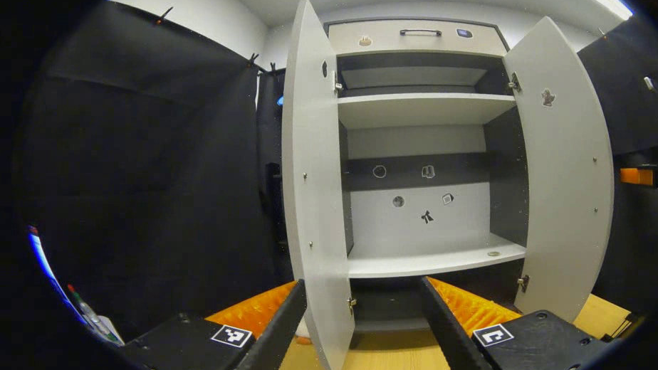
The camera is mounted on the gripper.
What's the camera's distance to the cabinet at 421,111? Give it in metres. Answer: 0.530
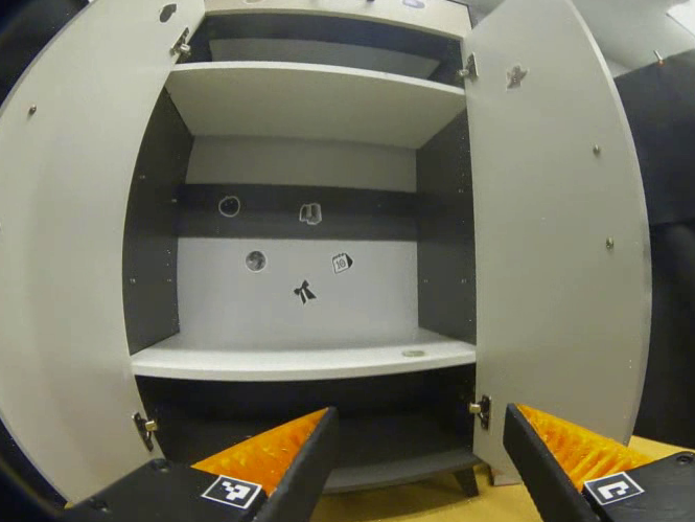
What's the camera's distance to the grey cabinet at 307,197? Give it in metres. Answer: 0.645
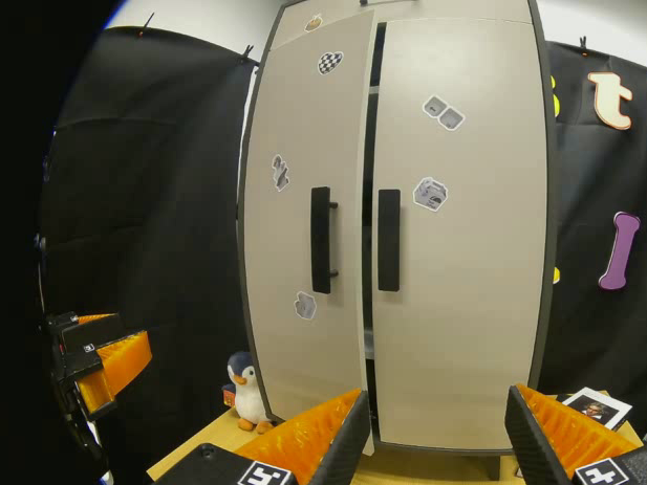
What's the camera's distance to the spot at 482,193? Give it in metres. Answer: 0.363
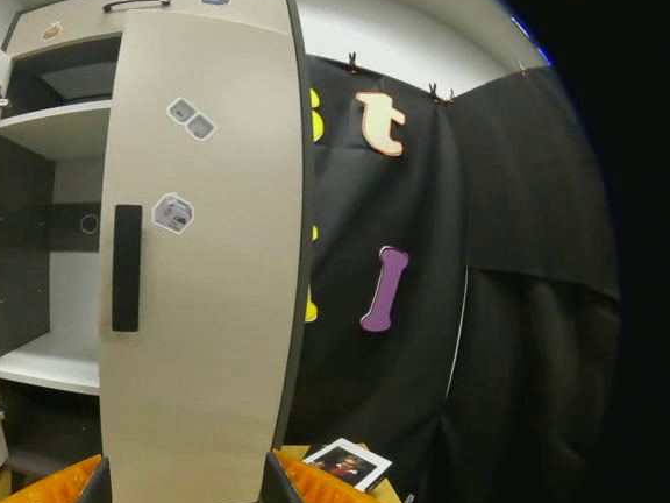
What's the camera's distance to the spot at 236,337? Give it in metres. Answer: 0.407
